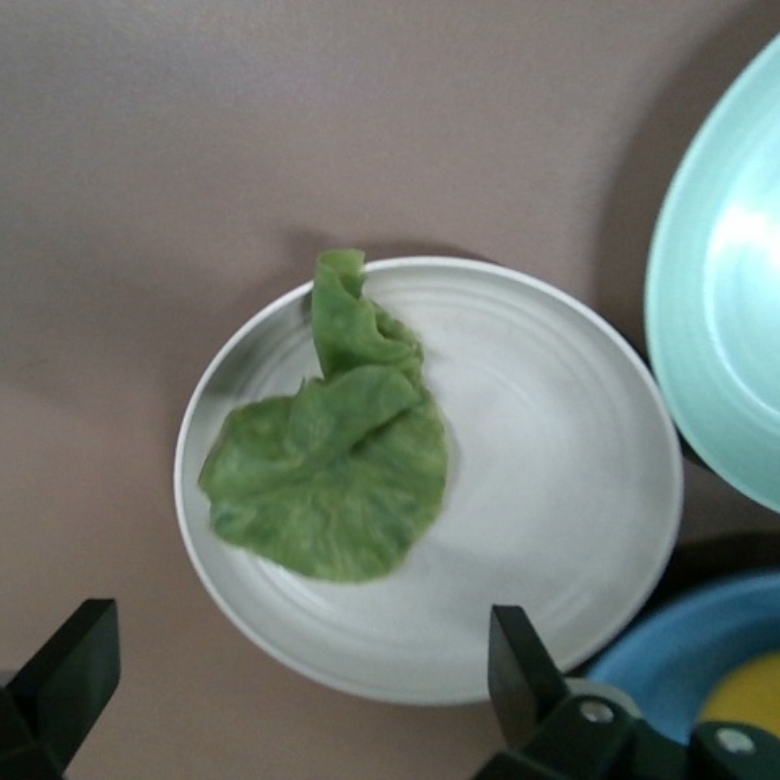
sideways alignment to the blue plate near x=753, y=277:
Right: 15.6 centimeters.
finger alignment to the crinkled green lettuce near x=324, y=478:
Right: 0.2 centimeters / up: 1.9 centimeters.
Tool tip up/down in camera frame to the blue plate near x=753, y=277:
Up.
end effector to the crinkled green lettuce near x=324, y=478 axial:
10.2 centimeters.
